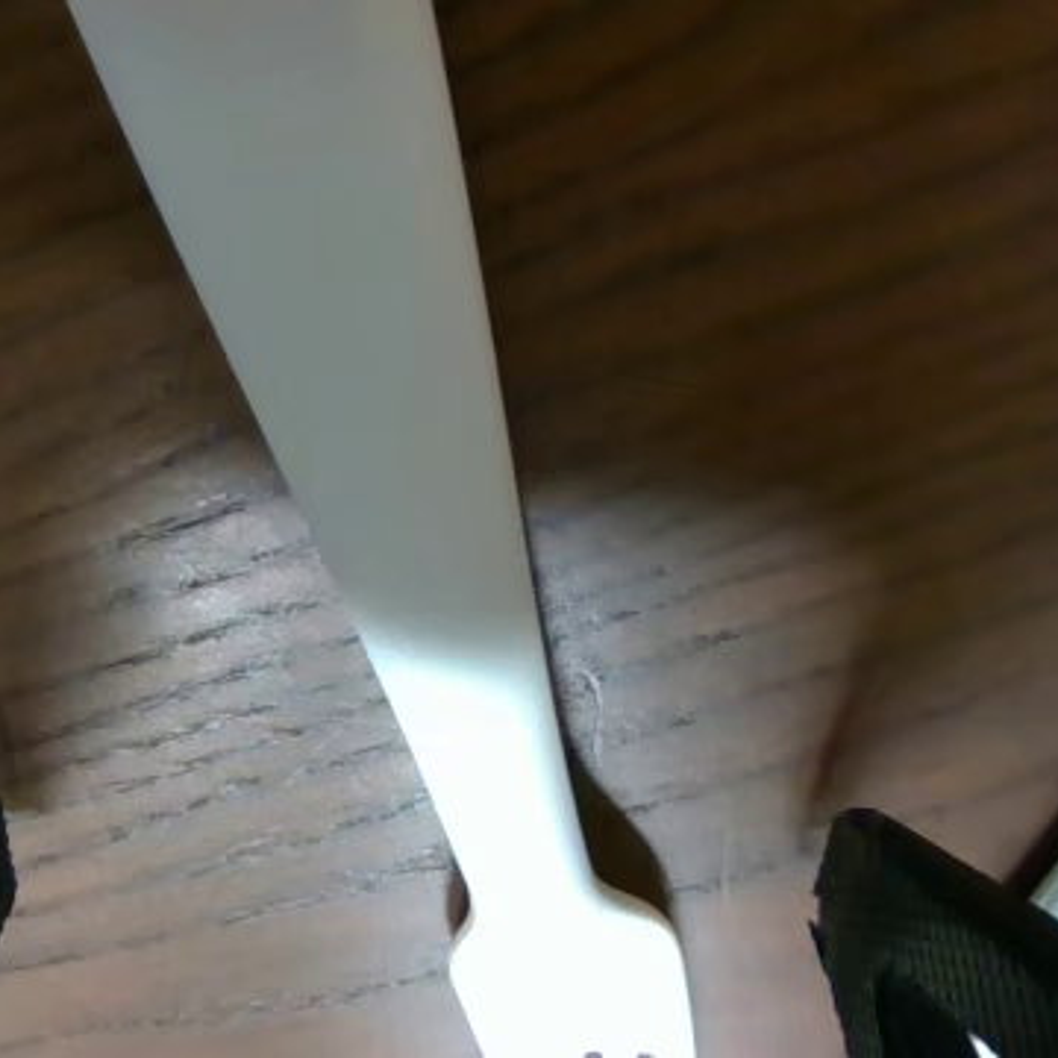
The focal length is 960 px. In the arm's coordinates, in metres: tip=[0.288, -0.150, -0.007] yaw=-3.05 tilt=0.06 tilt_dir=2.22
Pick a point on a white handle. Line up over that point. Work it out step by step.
White handle: at (280, 92)
Where the gripper would land: (402, 820)
Offset right in the image ≈ -0.009 m
Offset up in the image ≈ 0.070 m
Image right, in the arm's axes = (cos(yaw), sin(yaw)) = (cos(-3.05), sin(-3.05)) = (-0.996, -0.091)
Image up, in the arm's axes = (-sin(yaw), cos(yaw)) = (0.091, -0.996)
Move = offset right × image right + offset up × image up = -0.009 × (-0.996, -0.091) + 0.070 × (0.091, -0.996) = (0.015, -0.069) m
Goal = tip + move = (0.288, -0.150) + (0.015, -0.069) = (0.303, -0.219) m
Length of the move = √(0.015² + (-0.069)²) = 0.071 m
Lined up before moving (within 0.02 m)? 0.071 ≥ 0.02, so no
